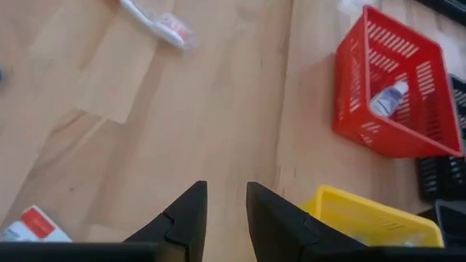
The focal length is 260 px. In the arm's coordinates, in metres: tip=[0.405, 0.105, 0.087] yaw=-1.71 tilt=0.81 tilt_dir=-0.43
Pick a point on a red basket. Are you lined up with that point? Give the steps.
Red basket: pixel (386, 55)
Where the gripper would land, going straight down: (182, 220)
Gap right in the picture ~ 0.247 m
Gap up in the picture ~ 0.209 m
Picture right, in the arm's axes = (cos(yaw), sin(yaw)) = (cos(-1.71), sin(-1.71)) = (-0.139, -0.990)
Picture up, in the arm's axes = (-sin(yaw), cos(yaw)) = (0.990, -0.139)
Move = gap right * picture right + gap up * picture up = 0.247 * (-0.139, -0.990) + 0.209 * (0.990, -0.139) = (0.173, -0.274) m
New position = tip + move = (0.405, 0.105) + (0.173, -0.274) = (0.578, -0.169) m
Distance to move = sqrt(0.173**2 + (-0.274)**2) = 0.324 m
Lined up (within 0.02 m)? 0.324 >= 0.02, so no
